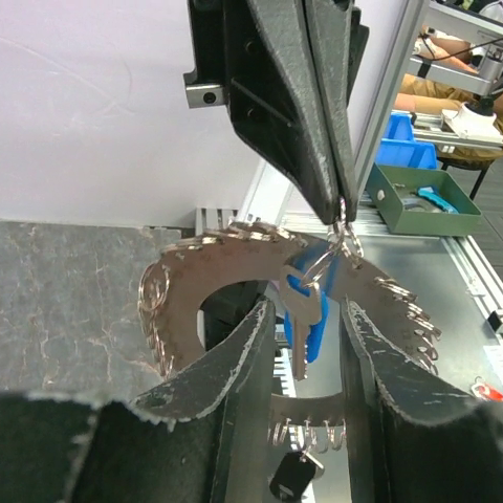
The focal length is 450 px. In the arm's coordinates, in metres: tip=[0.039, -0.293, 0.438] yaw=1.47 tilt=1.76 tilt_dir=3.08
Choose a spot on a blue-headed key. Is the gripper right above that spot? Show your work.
Blue-headed key: pixel (320, 328)
Going straight down, the gripper lands: below the picture
Error right in the picture ~ 0.011 m
Error up in the picture ~ 0.019 m
Picture right, in the arm's axes = (cos(yaw), sin(yaw)) = (cos(1.47), sin(1.47)) = (0.101, 0.995)
Picture up, in the arm's axes = (-sin(yaw), cos(yaw)) = (-0.995, 0.101)
Move = error right * picture right + error up * picture up = 0.011 * (0.101, 0.995) + 0.019 * (-0.995, 0.101) = (-0.018, 0.013) m
Target = tip + move = (0.039, -0.293) + (-0.018, 0.013) = (0.021, -0.280) m
Length of the move = sqrt((-0.018)**2 + 0.013**2) = 0.022 m
Lined up (within 0.02 m)? 0.022 >= 0.02, so no
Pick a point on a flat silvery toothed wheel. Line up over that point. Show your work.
Flat silvery toothed wheel: pixel (206, 267)
Going straight down, the gripper lands: below the picture
Error right in the picture ~ -0.038 m
Error up in the picture ~ 0.035 m
Picture right, in the arm's axes = (cos(yaw), sin(yaw)) = (cos(1.47), sin(1.47)) = (0.101, 0.995)
Picture up, in the arm's axes = (-sin(yaw), cos(yaw)) = (-0.995, 0.101)
Move = error right * picture right + error up * picture up = -0.038 * (0.101, 0.995) + 0.035 * (-0.995, 0.101) = (-0.039, -0.034) m
Target = tip + move = (0.039, -0.293) + (-0.039, -0.034) = (0.000, -0.327) m
Length of the move = sqrt((-0.039)**2 + (-0.034)**2) = 0.052 m
Lined up before the move (within 0.02 m)? 0.052 >= 0.02, so no
